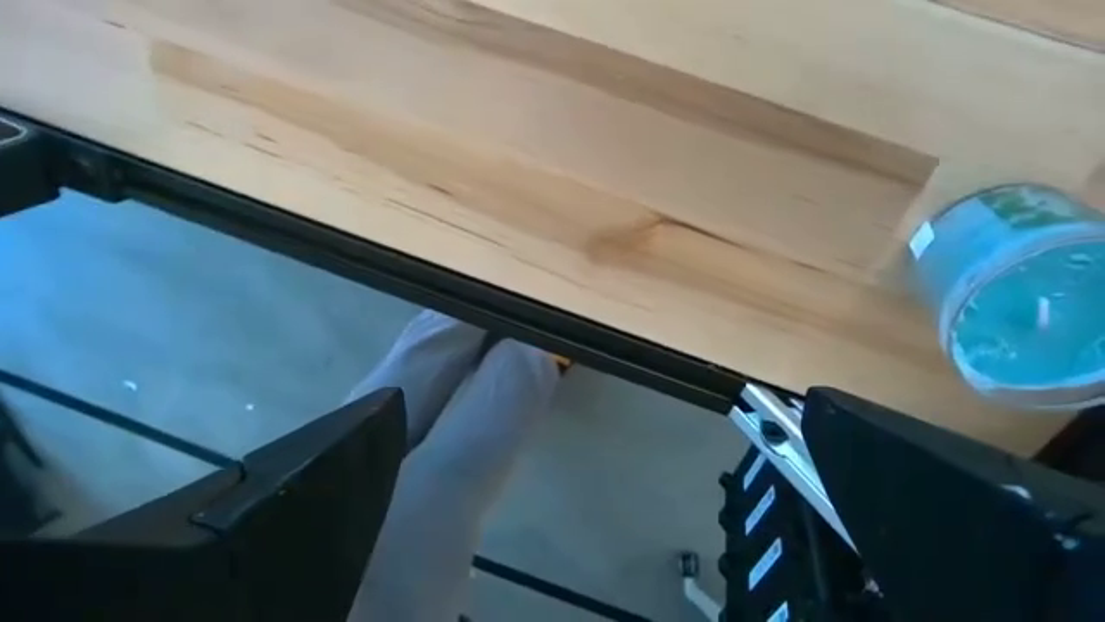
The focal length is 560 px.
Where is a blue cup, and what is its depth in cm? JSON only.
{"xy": [1019, 311], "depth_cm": 14.4}
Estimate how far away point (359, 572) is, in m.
0.09
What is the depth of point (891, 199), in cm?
17.0
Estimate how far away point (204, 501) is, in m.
0.06
